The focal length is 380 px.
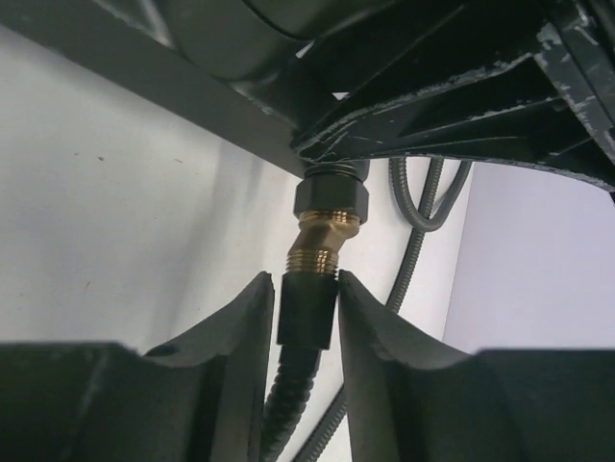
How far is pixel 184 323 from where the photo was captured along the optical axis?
8.06 inches

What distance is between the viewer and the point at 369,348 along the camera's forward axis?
82 millimetres

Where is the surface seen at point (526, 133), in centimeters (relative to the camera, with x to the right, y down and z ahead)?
(7.7, -3.3, 13.2)

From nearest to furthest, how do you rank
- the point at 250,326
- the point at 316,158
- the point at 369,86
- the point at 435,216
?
1. the point at 250,326
2. the point at 369,86
3. the point at 316,158
4. the point at 435,216

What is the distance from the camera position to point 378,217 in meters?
0.348

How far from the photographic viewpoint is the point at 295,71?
13.7cm

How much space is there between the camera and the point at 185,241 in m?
0.194

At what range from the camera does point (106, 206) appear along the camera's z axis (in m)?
0.157

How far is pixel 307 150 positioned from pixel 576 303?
54.0 cm

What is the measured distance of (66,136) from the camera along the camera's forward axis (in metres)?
0.140

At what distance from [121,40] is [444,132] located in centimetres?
10.6

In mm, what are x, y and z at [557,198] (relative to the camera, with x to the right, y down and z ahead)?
(362, -45, 545)

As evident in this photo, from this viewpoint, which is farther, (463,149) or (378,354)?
(463,149)

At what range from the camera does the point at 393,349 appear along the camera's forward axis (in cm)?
7.7

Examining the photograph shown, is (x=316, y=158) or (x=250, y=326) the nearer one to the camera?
(x=250, y=326)

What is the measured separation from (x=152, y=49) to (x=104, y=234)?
0.080 m

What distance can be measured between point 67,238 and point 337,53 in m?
0.122
